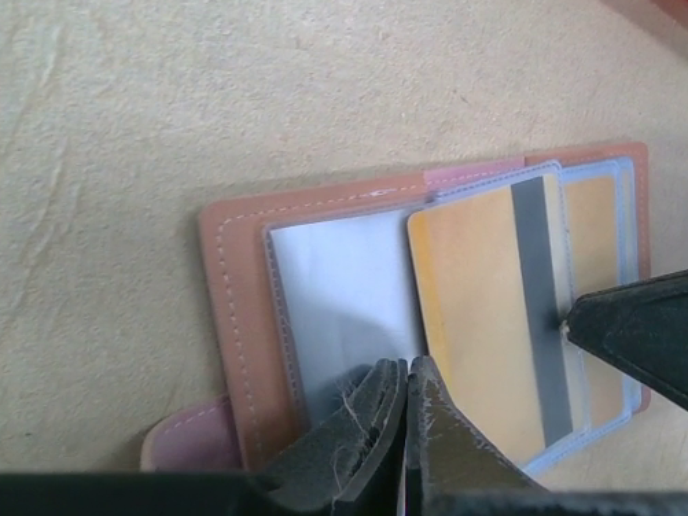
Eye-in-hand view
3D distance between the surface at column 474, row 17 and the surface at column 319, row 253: 8 cm
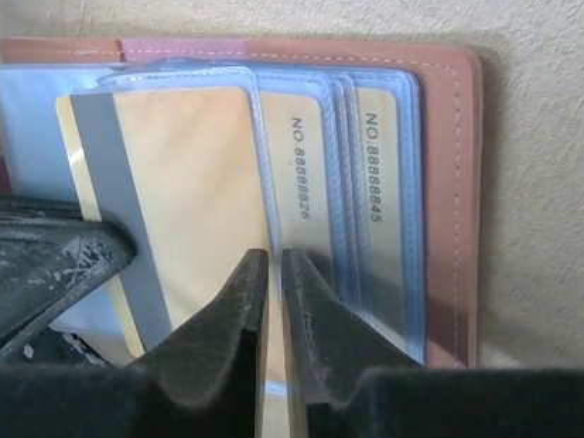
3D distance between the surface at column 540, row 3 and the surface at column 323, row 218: 6 cm
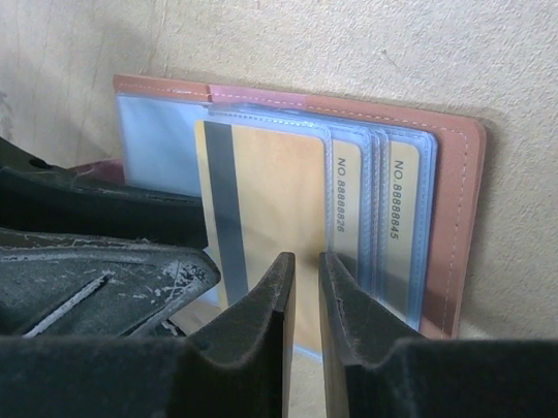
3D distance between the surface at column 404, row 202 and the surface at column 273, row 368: 7 cm
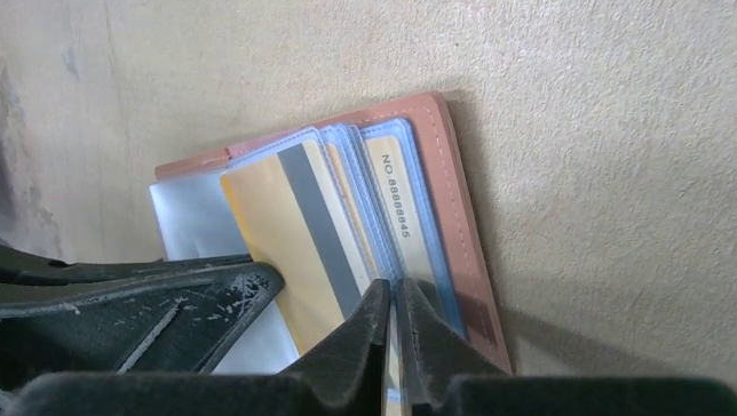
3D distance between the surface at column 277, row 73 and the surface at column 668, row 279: 14 cm
